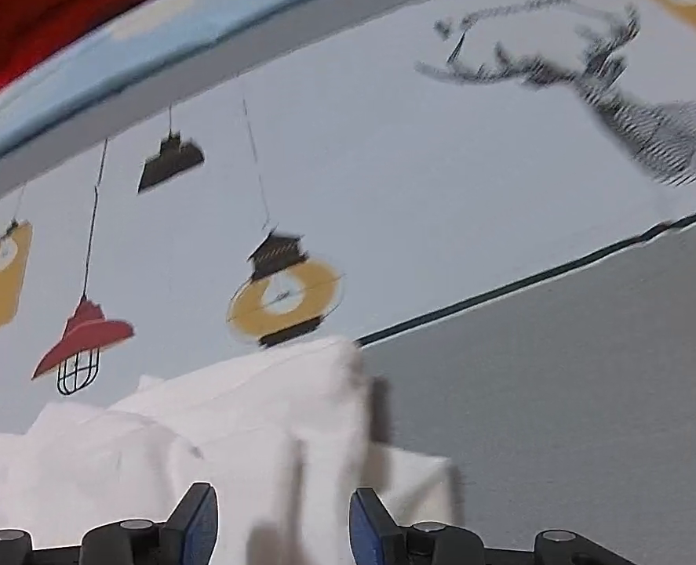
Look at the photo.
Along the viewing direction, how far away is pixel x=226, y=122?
Close to 17.4 in.

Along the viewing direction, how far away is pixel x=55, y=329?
Close to 13.9 in.

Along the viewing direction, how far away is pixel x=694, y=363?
Close to 8.5 in.

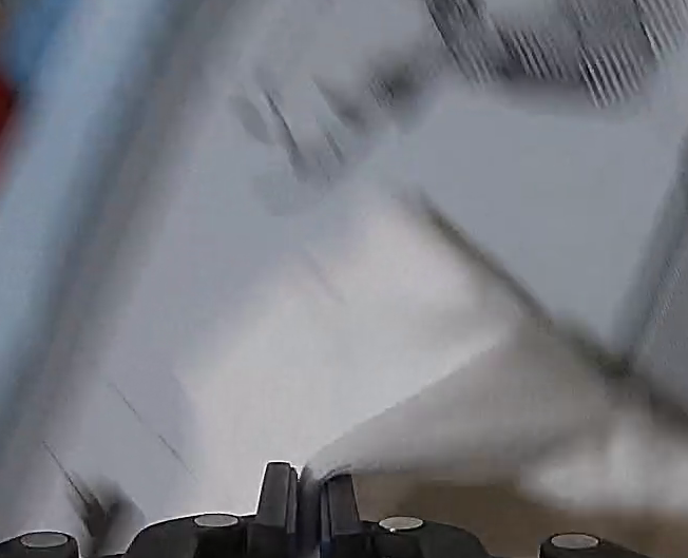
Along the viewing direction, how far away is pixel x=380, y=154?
Close to 13.4 in.

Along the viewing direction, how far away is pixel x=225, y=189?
Close to 16.6 in.

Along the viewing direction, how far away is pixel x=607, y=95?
Close to 10.3 in.

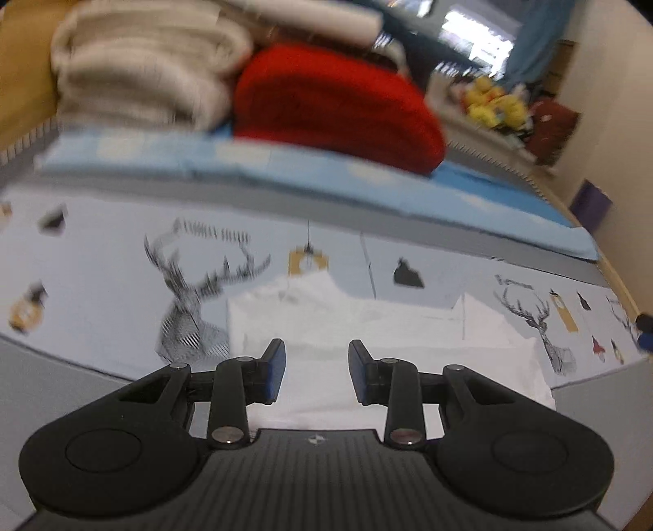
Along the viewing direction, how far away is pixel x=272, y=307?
Close to 14.9 in.

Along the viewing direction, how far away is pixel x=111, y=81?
Close to 20.1 in.

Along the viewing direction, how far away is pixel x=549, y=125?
Close to 42.4 in.

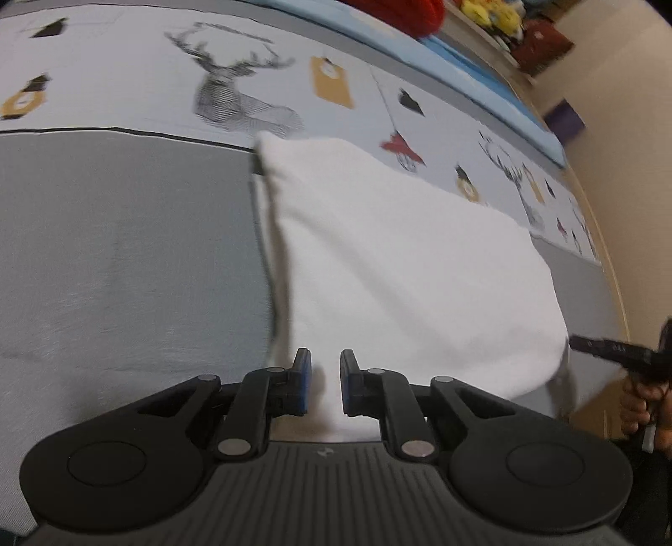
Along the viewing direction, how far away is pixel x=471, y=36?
Close to 39.6 in.

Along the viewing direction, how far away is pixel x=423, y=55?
Close to 23.9 in.

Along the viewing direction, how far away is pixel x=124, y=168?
Close to 8.0 in.

